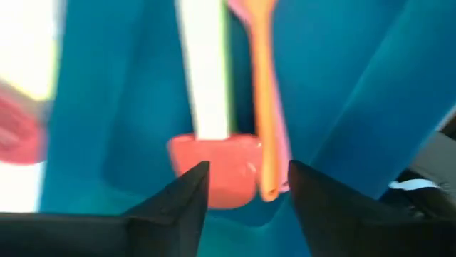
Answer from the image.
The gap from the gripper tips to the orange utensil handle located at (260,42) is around 8.0 cm.
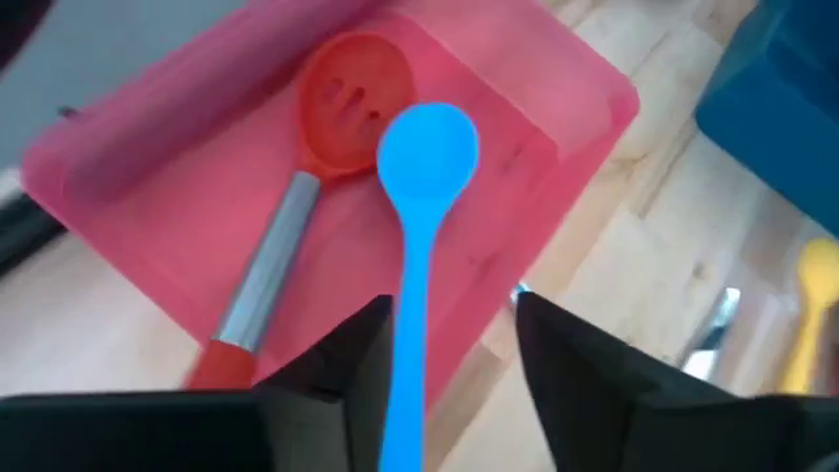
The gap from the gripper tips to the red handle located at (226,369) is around 8.2 cm.
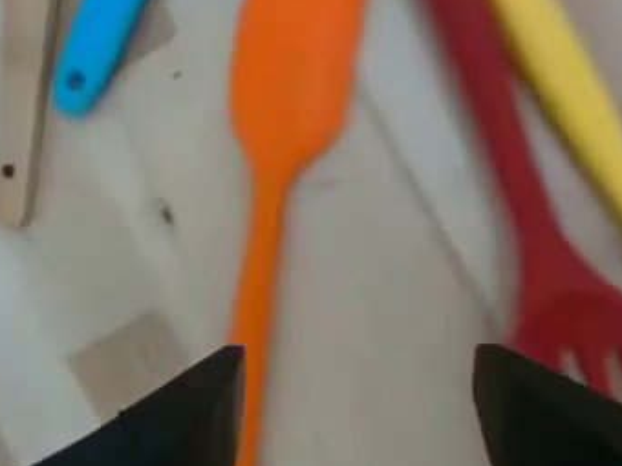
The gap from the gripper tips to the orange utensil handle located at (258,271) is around 8.8 cm.
